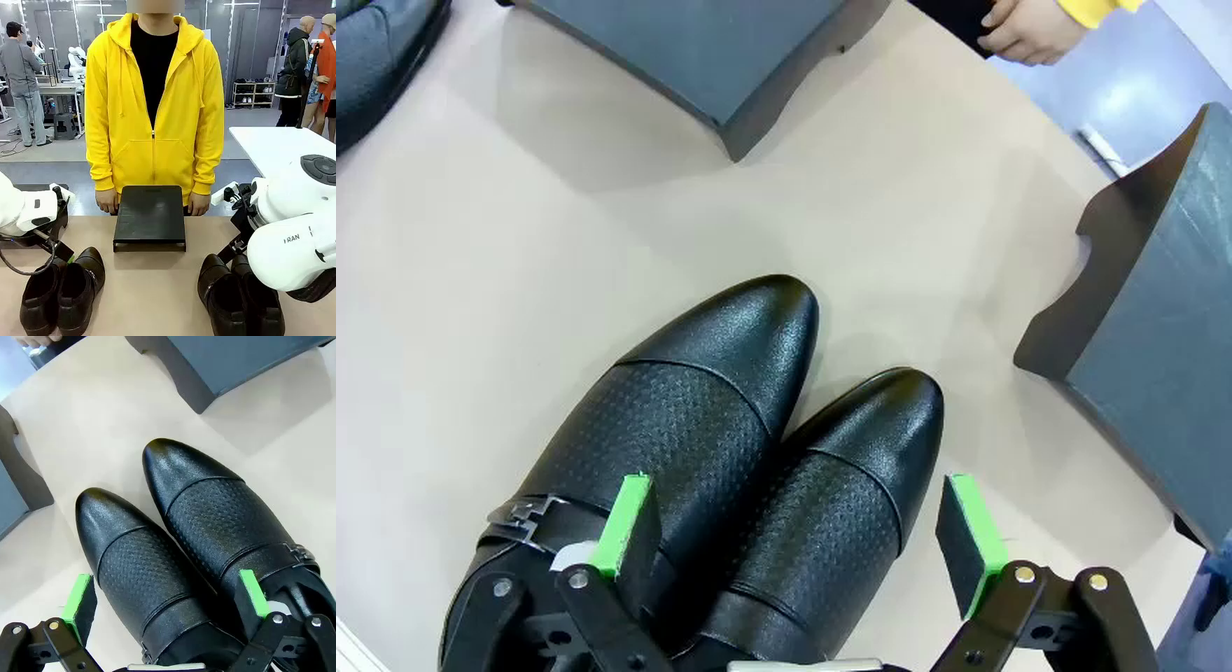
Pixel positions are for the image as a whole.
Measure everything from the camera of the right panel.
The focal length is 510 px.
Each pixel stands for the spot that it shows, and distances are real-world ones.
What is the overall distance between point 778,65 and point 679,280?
0.395ft

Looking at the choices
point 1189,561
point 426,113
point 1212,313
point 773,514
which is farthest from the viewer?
point 1189,561

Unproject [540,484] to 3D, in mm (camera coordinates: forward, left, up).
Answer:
(184, 98, -57)

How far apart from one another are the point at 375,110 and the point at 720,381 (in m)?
0.304

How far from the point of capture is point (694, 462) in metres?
0.195

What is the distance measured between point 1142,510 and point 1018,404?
0.143 m

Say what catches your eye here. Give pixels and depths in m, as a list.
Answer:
- stand (715, 57): 0.214 m

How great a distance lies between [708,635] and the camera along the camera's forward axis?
0.158 m

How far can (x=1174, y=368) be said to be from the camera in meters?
0.226

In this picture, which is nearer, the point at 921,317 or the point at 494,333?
the point at 494,333

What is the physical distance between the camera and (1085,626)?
3.43 inches

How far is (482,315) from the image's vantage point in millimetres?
243

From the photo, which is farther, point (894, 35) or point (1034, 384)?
point (894, 35)

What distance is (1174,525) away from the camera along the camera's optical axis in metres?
0.289

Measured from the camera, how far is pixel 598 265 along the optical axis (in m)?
0.257

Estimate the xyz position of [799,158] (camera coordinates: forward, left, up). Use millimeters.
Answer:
(284, -9, 108)

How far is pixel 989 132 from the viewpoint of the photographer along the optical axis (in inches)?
12.19

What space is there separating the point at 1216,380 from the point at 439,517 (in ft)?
1.489
